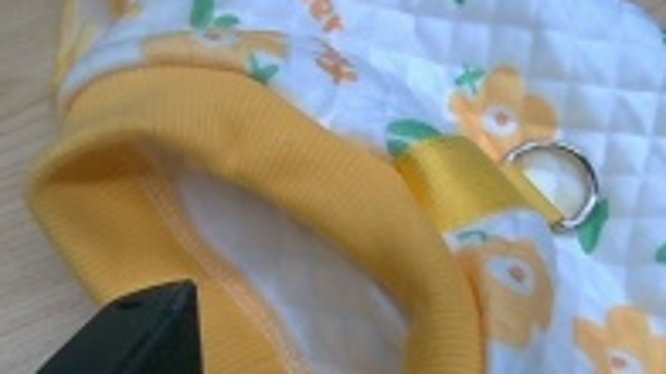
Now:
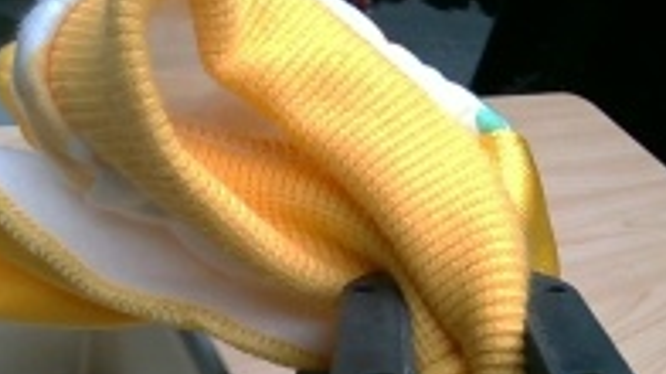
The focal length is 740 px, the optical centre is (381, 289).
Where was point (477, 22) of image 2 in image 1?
out of view
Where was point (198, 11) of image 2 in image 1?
moved
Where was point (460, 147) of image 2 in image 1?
moved
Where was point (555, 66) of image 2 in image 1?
out of view
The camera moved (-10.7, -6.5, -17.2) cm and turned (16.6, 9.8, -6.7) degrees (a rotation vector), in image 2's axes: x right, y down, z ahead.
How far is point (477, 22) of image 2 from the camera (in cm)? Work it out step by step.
In image 1: out of view, so can't triangulate
Depth by eye ≈ 256.4 cm
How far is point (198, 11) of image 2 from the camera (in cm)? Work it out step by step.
In image 1: it moved, so can't triangulate
Depth by eye ≈ 9.2 cm
